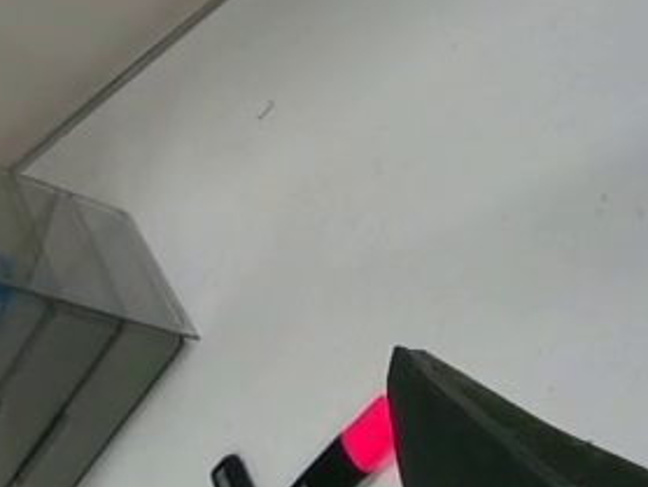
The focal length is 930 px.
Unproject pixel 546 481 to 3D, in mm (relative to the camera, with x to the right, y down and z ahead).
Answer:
(21, 23, 94)

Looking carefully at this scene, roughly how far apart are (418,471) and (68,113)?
0.79 meters

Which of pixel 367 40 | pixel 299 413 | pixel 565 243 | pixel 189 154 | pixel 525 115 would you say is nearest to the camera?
pixel 565 243

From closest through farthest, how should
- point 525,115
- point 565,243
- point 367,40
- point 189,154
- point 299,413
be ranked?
point 565,243
point 525,115
point 299,413
point 367,40
point 189,154

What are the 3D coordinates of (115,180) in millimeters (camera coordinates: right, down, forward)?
(-176, -53, 763)

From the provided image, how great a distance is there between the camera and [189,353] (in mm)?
622

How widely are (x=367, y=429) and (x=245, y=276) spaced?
16.4 centimetres

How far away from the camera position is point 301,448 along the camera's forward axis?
0.53 meters

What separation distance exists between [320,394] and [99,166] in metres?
0.36

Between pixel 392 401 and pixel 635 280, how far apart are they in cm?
29.5

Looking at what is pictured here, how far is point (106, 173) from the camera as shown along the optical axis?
777 millimetres

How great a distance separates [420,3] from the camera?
0.57 meters

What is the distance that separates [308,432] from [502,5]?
25.7 centimetres

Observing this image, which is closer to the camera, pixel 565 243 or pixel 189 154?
pixel 565 243

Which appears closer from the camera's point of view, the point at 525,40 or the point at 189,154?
the point at 525,40

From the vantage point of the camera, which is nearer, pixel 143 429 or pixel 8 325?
pixel 8 325

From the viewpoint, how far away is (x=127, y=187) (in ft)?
2.44

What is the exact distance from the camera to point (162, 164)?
28.19 inches

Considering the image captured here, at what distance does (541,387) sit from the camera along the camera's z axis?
1.432 ft

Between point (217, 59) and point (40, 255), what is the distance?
0.22 metres

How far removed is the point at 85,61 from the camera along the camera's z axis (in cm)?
80.2

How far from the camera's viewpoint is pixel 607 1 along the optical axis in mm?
474

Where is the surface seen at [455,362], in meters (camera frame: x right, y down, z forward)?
(0.063, 0.059, 0.471)
